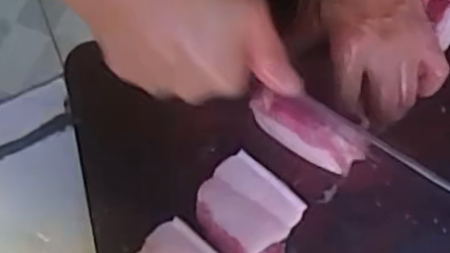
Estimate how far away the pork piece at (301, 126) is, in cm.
46.6
